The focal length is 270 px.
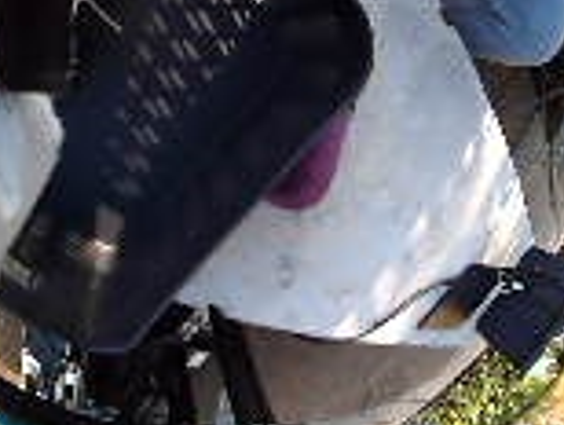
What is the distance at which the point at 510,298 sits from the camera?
2.902 feet

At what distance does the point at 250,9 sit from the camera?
0.725 ft

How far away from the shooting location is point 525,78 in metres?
1.06

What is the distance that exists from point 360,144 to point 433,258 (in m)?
0.37

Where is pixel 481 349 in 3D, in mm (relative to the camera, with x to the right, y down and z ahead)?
(2806, 2259, 3345)

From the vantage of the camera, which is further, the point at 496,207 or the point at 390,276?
the point at 496,207

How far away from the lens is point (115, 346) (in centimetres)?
22.8

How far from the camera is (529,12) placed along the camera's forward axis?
0.24 metres

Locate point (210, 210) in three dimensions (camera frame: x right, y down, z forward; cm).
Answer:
(-5.6, 0.0, 22.1)

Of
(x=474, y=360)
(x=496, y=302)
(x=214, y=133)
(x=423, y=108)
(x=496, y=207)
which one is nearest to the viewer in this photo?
(x=214, y=133)

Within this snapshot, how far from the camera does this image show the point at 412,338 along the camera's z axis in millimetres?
772

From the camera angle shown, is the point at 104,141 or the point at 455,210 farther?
the point at 455,210

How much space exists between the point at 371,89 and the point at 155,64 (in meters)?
0.26

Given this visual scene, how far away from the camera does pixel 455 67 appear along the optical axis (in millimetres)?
348

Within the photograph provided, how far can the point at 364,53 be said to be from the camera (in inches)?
6.03

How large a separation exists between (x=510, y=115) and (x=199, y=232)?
1.72 metres

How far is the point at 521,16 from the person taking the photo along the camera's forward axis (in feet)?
0.84

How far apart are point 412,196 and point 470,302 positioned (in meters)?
0.64

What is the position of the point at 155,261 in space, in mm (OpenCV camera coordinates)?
(-117, 49, 253)

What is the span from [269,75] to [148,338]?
0.52 metres

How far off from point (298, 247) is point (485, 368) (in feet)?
15.68

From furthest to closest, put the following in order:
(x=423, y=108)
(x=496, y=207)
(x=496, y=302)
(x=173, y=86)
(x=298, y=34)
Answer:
(x=496, y=302)
(x=496, y=207)
(x=423, y=108)
(x=173, y=86)
(x=298, y=34)

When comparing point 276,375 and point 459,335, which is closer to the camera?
point 459,335
